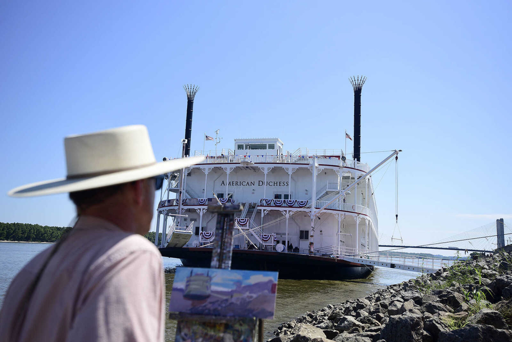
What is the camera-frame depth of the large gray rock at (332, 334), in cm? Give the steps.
Edge pixels: (323, 331), (338, 331)
Physical size parallel to the image plane ≈ 29.1 cm
Size in the image = 338 − 323 = 15 px
Focal length ≈ 390 px
Distance from the camera = focal length × physical size / size in the image = 390 × 29.1 / 15 = 756.6 cm
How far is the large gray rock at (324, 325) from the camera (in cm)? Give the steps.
Edge pixels: (315, 325), (333, 324)
Physical size parallel to the image plane ≈ 37.8 cm
Size in the image = √((333 − 315)² + (325 − 324)²) = 18 px
Distance from the camera = focal length × physical size / size in the image = 390 × 37.8 / 18 = 819.0 cm
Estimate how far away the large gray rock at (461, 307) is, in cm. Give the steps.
Edge pixels: (454, 310), (469, 309)
Physical size parallel to the image plane ≈ 27.1 cm
Size in the image = √((469 − 454)² + (310 − 309)²) = 15 px
Distance from the camera = focal length × physical size / size in the image = 390 × 27.1 / 15 = 704.6 cm
